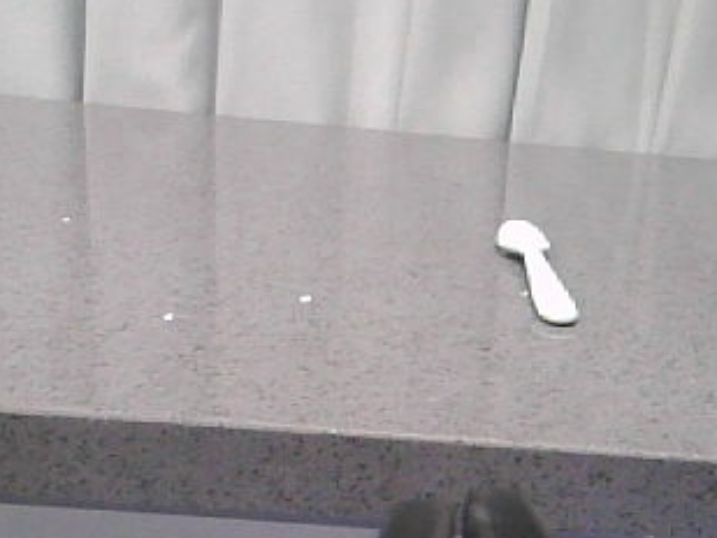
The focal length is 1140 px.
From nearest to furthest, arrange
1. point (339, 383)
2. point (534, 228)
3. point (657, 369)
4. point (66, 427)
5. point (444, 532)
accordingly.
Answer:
point (444, 532)
point (66, 427)
point (339, 383)
point (657, 369)
point (534, 228)

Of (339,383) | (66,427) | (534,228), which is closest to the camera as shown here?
(66,427)

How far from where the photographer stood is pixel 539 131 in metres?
1.052

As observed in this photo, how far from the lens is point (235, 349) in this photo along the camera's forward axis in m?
0.533

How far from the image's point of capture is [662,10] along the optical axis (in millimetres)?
1027

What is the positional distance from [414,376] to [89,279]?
19.5 cm

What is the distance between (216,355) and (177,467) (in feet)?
0.230

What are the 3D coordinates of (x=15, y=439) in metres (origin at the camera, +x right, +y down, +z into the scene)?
(-0.134, 0.067, 0.465)

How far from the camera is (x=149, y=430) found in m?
0.461

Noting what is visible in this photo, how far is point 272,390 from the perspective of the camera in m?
0.490

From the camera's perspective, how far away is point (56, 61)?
3.493ft

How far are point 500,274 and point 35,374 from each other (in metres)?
0.279

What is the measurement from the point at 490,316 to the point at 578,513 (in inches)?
6.15

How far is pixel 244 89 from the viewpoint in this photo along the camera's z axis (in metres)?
1.058

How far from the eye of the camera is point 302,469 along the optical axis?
0.463m

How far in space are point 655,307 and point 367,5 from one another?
0.513 metres

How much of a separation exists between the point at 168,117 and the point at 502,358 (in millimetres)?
576

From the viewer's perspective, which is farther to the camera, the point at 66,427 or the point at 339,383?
the point at 339,383

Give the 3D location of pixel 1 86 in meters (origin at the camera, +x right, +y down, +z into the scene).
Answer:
(-0.320, -0.164, 1.071)

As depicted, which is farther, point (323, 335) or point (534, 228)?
point (534, 228)

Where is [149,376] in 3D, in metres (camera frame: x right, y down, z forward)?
(-0.088, 0.046, 0.498)

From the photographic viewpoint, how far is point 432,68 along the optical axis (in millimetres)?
1047

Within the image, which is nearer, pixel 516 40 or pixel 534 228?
pixel 534 228
